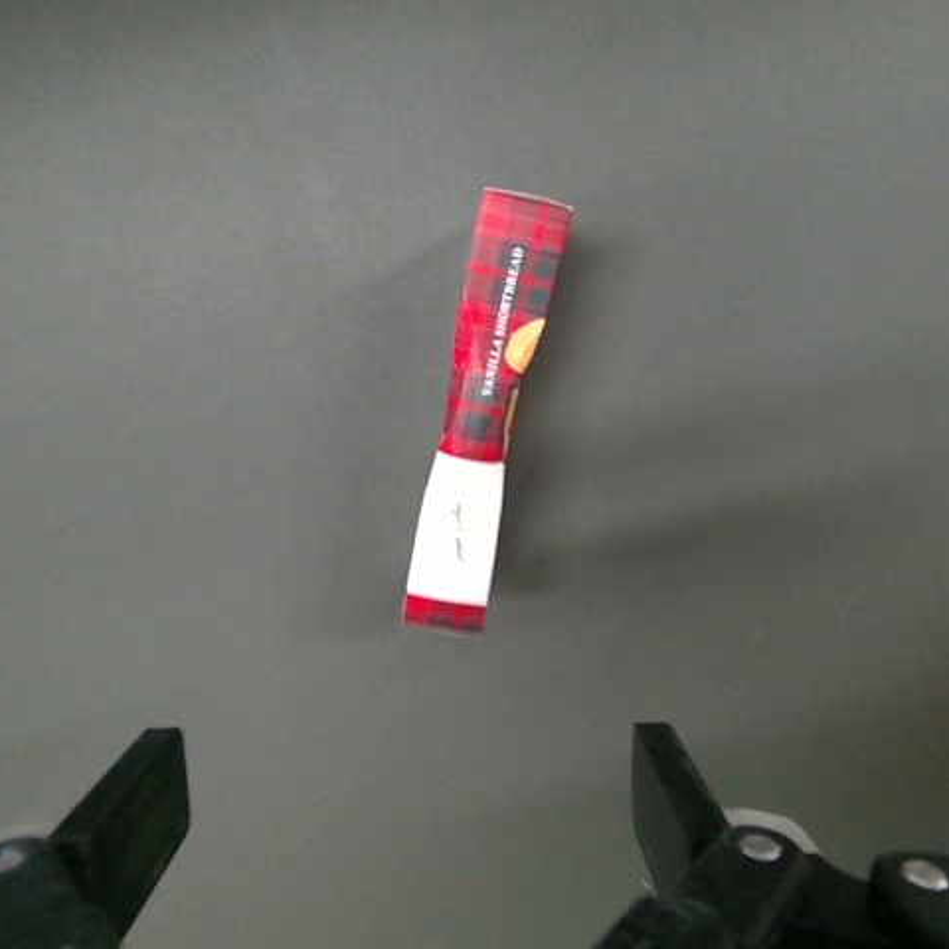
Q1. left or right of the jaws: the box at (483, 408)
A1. For the box at (483, 408), it's right.

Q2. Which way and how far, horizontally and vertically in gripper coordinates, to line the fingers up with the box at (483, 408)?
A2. The gripper should go 2.4 cm right and 5.5 cm up.

